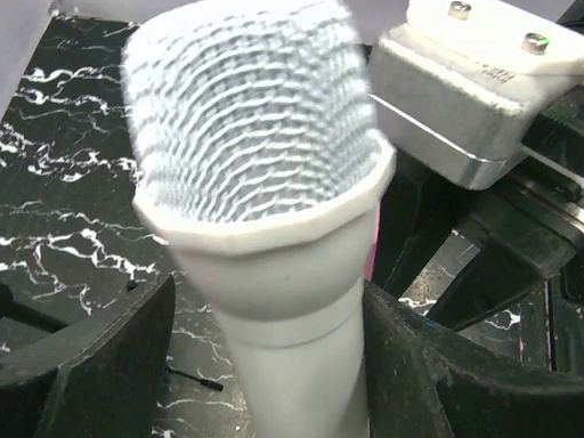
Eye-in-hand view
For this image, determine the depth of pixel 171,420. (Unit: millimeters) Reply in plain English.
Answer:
Along the camera's viewing axis, pixel 171,420 is 458 mm out.
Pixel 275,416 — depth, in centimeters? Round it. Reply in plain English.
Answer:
The z-distance from the camera to pixel 275,416 is 13 cm.
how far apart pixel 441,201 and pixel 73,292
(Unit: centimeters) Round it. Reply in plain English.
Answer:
The distance separating pixel 441,201 and pixel 73,292 is roughly 47 cm.
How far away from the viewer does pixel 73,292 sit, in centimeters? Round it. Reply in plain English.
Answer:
From where the picture was taken, pixel 73,292 is about 51 cm away.
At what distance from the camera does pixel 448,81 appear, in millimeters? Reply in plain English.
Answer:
Along the camera's viewing axis, pixel 448,81 is 101 mm out.
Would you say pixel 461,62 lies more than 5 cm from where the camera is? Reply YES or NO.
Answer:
YES
